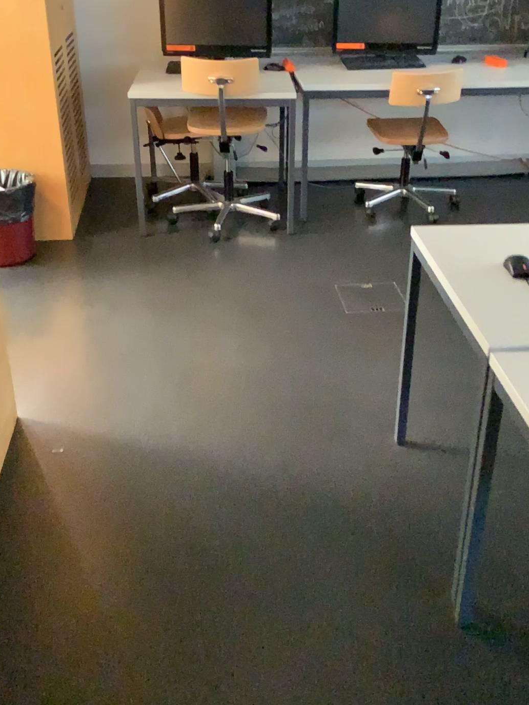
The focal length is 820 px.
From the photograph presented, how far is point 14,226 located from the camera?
3.75 m

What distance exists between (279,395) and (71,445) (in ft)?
2.35

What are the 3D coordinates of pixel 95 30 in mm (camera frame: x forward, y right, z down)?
(4557, -967, -1832)

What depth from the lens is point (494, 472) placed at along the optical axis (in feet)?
8.14

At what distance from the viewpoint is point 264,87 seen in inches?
154

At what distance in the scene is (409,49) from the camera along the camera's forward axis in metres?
4.42

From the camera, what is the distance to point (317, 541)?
223cm

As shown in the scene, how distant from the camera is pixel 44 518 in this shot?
2.32 m

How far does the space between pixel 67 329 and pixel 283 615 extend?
167 centimetres

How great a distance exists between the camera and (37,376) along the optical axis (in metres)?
2.96

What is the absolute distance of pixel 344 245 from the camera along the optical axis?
4102 millimetres

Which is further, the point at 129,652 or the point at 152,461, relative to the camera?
the point at 152,461

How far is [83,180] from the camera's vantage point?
442 cm

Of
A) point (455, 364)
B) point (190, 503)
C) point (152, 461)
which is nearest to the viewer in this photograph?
point (190, 503)

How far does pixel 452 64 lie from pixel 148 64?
1.81 m

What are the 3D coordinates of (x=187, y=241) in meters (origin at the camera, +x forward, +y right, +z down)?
(4.12, -0.39, -0.56)

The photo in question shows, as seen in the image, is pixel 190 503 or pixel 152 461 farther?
pixel 152 461

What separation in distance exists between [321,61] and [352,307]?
1643 mm

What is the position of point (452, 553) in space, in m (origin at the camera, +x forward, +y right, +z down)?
(2.15, 0.49, 0.52)

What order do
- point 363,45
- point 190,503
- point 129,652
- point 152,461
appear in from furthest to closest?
point 363,45 > point 152,461 > point 190,503 > point 129,652

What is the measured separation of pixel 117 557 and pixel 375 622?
684 mm

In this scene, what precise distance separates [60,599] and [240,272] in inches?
79.7
